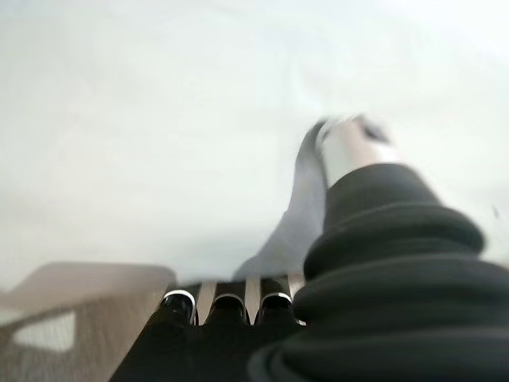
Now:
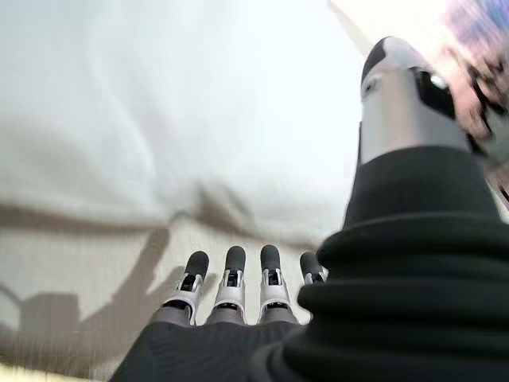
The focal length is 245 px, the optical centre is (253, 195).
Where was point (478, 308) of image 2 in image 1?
on the gripper
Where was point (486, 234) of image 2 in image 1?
on the gripper
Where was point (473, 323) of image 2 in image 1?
on the gripper
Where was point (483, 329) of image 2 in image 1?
on the gripper
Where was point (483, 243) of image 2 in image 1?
on the gripper
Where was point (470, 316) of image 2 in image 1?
on the gripper
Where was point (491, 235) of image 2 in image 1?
on the gripper
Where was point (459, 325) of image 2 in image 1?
on the gripper
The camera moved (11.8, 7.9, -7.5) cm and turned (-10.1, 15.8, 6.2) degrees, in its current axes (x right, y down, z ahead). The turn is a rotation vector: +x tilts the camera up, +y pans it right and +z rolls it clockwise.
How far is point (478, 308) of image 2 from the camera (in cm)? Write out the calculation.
Same point in image 1: it moves with the camera, so can't triangulate
Estimated depth ≈ 4.1 cm
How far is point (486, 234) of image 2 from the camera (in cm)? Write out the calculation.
Same point in image 1: it moves with the camera, so can't triangulate
Estimated depth ≈ 4.5 cm
